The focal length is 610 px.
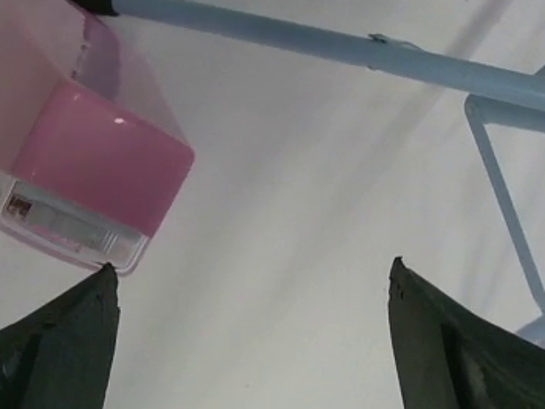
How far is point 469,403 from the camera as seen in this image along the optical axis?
0.285ft

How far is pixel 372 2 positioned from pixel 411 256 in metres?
0.192

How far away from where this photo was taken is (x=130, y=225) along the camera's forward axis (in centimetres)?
14.7

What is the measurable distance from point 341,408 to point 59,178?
39.1cm

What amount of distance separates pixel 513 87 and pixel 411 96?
6.83 inches

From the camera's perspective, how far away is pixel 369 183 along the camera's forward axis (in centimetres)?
43.3

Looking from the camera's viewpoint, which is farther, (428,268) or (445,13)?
(428,268)

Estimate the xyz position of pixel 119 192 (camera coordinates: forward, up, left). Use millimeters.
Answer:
(144, 3, 36)

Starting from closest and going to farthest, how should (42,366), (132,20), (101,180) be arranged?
(42,366) < (101,180) < (132,20)

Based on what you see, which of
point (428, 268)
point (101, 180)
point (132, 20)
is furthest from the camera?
point (428, 268)

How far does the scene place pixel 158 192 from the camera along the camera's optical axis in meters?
0.147

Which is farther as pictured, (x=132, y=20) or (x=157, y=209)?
(x=132, y=20)

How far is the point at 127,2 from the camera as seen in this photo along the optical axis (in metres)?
0.297

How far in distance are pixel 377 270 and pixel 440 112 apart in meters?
0.126

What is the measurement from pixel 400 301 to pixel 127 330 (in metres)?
0.271

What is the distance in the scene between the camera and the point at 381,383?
491 mm

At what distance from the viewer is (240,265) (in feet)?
1.310

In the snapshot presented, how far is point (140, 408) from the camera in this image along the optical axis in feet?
1.281

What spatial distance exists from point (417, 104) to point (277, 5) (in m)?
0.132

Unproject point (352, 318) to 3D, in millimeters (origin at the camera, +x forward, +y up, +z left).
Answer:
(458, -86, -60)

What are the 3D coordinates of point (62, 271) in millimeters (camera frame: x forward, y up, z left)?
(345, -38, 119)

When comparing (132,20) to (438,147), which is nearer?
(132,20)

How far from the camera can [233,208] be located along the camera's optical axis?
15.20 inches
